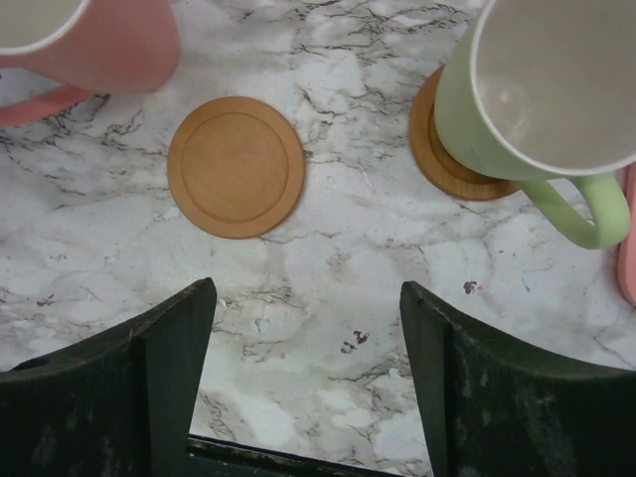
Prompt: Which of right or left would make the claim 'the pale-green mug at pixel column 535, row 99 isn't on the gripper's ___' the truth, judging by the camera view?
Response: Left.

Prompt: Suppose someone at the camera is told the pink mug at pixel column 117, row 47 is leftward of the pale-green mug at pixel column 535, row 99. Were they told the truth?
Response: Yes.

